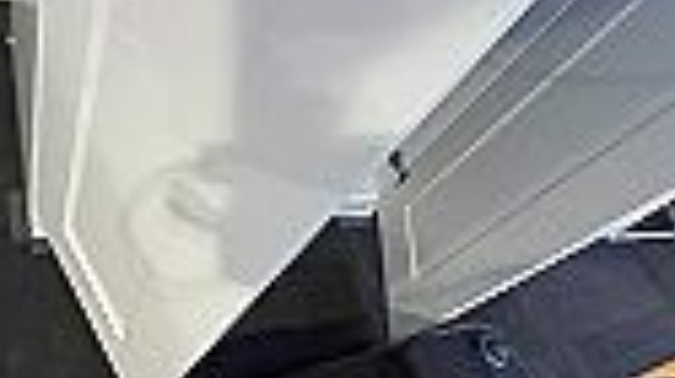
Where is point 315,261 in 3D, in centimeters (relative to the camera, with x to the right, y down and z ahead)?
(-5.2, 17.4, 114.9)

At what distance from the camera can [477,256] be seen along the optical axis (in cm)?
90.4

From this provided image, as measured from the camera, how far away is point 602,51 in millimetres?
777

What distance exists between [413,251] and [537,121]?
14.86 inches

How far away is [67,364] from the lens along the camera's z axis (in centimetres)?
74.2

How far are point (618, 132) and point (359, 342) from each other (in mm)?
648

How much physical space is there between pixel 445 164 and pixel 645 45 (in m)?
0.413

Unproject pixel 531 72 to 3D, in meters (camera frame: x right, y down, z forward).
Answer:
(0.334, -0.199, 0.893)

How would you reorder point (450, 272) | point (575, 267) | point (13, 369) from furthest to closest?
point (575, 267) → point (450, 272) → point (13, 369)

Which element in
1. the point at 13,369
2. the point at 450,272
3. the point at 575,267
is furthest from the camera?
the point at 575,267

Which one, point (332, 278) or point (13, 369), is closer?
point (13, 369)

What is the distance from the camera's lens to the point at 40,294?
30.62 inches

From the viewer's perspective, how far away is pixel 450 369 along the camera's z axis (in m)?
0.807

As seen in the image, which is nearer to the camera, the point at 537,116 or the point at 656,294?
the point at 537,116

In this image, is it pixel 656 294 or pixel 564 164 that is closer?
pixel 564 164

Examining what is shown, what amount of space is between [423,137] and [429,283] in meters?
0.344

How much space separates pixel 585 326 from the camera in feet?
4.756

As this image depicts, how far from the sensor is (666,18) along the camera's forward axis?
2.311ft

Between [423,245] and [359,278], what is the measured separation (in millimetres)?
209

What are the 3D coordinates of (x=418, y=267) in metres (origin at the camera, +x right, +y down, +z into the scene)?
(0.172, 0.169, 1.053)

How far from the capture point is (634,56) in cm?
72.8

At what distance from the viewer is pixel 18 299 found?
0.754 metres

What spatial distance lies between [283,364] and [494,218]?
49.0 cm
